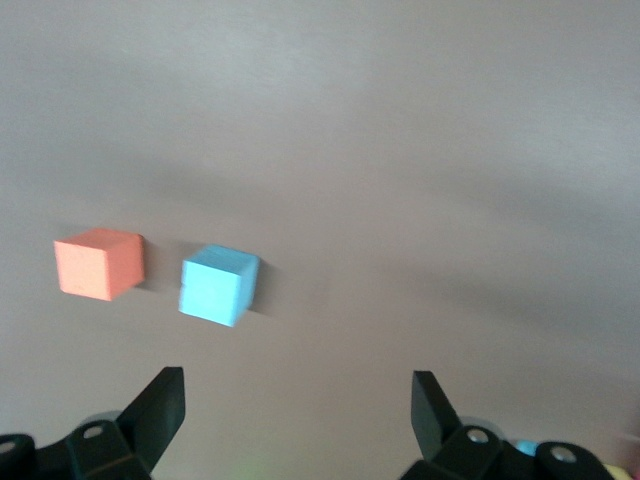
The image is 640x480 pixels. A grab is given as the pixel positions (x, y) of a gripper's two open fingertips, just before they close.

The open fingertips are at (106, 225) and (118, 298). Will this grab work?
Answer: Yes

